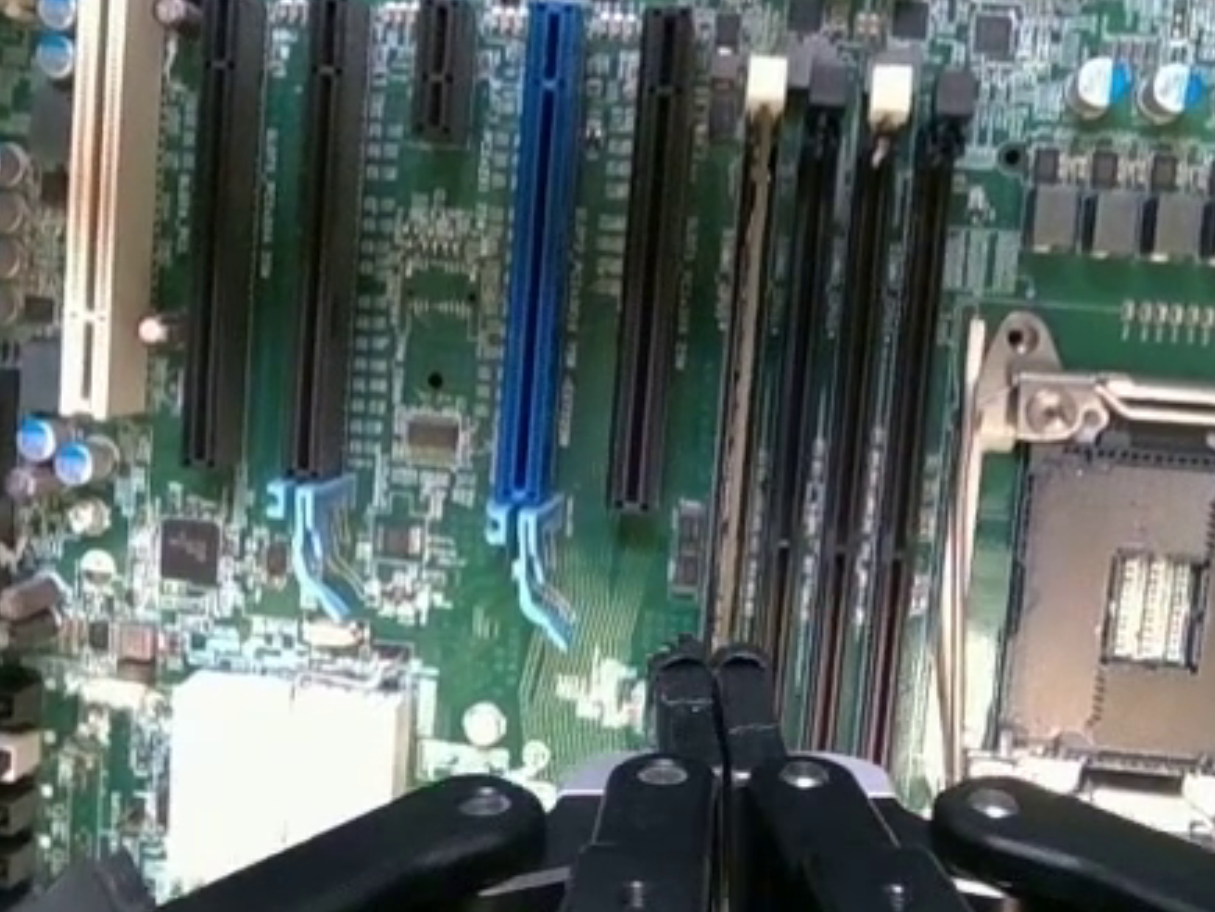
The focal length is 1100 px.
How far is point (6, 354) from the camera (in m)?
0.215
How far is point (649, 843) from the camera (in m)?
0.094
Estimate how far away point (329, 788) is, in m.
0.207
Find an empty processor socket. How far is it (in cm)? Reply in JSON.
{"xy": [1163, 588], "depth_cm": 19.6}
